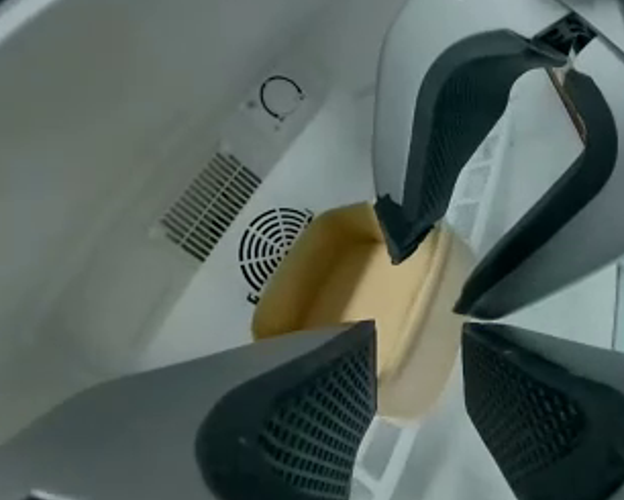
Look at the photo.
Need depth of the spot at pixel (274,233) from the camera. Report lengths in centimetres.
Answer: 29 cm
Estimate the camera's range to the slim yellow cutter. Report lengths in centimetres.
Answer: This photo doesn't show any slim yellow cutter.
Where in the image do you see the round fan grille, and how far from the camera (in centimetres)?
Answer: (270,247), 29 cm
